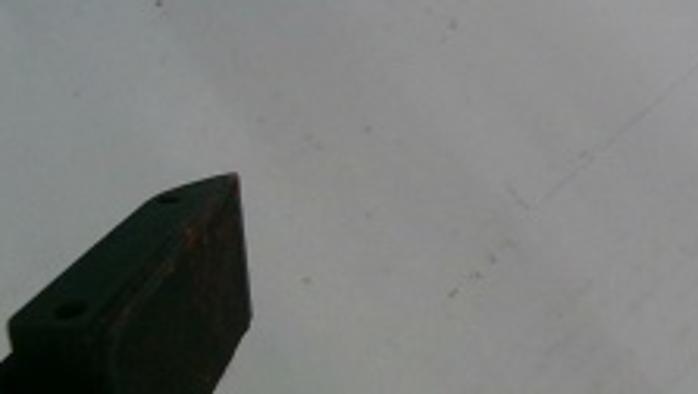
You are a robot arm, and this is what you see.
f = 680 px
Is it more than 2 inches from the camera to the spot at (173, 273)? yes
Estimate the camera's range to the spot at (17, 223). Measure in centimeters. 29.6
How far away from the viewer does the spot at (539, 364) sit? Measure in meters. 0.263
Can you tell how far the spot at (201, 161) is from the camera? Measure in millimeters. 291
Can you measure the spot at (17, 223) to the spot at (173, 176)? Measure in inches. 2.5
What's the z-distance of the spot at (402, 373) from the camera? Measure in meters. 0.269
